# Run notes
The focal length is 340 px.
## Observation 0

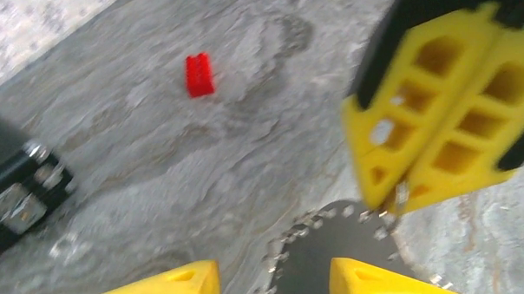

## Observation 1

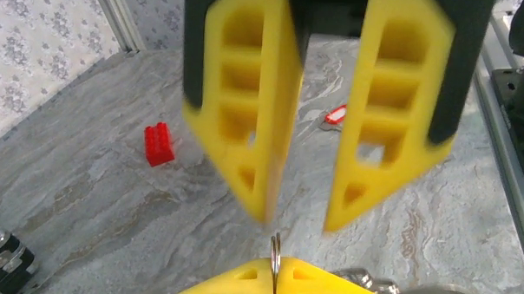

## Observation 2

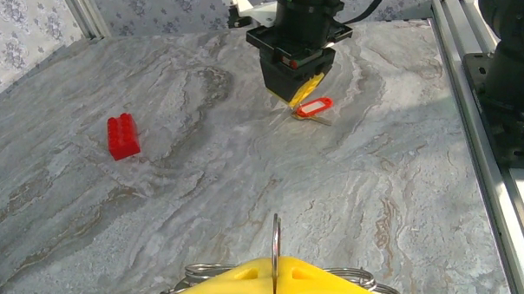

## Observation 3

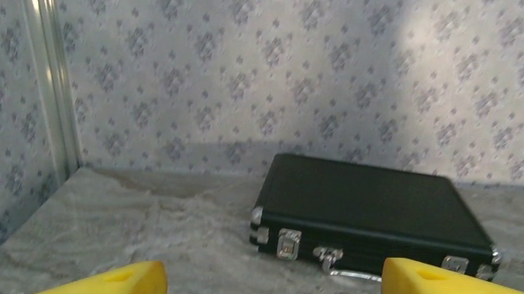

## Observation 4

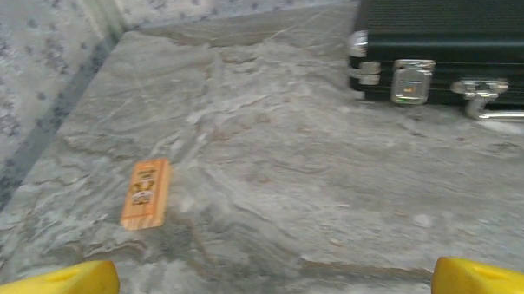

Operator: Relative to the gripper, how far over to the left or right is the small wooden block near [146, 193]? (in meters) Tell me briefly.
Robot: Roughly 0.101 m to the left.
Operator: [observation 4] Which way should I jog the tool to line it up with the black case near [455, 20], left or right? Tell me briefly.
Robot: Right for the black case near [455, 20].
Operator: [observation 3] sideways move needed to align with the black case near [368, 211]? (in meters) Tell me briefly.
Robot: Maybe 0.127 m to the right.
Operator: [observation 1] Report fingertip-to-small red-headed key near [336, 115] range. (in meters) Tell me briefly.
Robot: Around 0.371 m, I'd say.
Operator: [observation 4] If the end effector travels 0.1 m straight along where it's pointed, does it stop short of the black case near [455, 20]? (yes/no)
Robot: Yes.
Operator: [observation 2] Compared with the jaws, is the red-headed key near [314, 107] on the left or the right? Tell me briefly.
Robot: Should be right.
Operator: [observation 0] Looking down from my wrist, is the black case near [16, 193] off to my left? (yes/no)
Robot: Yes.
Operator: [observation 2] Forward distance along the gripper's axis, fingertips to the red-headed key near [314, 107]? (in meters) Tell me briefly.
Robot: 0.328 m or so.
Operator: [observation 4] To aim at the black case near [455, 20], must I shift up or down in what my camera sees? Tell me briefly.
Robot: The gripper should go up.
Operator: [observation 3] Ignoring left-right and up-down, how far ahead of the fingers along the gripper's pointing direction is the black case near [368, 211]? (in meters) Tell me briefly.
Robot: 0.302 m more.
